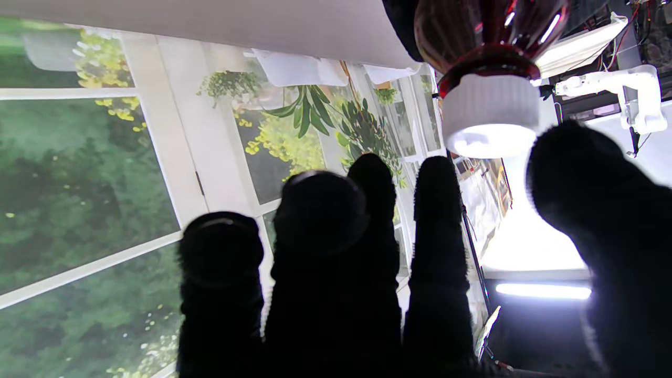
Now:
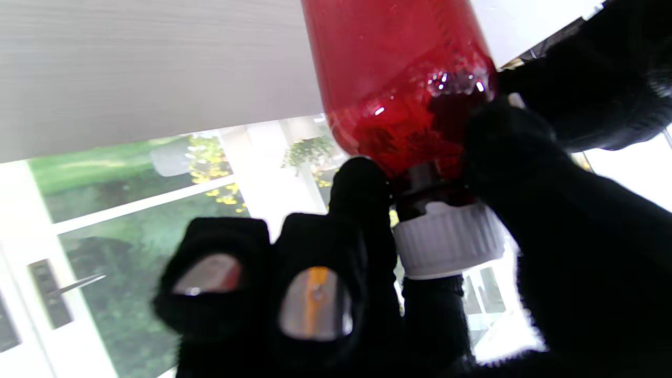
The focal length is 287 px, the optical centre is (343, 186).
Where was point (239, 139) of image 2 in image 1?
[147, 51]
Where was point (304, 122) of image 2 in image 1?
[231, 52]
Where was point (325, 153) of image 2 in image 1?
[251, 91]
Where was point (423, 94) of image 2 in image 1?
moved
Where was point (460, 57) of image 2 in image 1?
moved
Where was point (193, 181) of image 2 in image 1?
[79, 84]
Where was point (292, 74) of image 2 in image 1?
out of view
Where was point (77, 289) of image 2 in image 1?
out of view
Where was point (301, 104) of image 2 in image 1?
[227, 28]
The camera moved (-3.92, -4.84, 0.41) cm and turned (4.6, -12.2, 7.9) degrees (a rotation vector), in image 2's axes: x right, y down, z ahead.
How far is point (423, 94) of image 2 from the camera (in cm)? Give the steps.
Same point in image 1: it moved, so can't triangulate
Estimated depth ≈ 8.7 cm
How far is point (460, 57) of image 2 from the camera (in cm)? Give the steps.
Same point in image 1: it moved, so can't triangulate
Estimated depth ≈ 8.5 cm
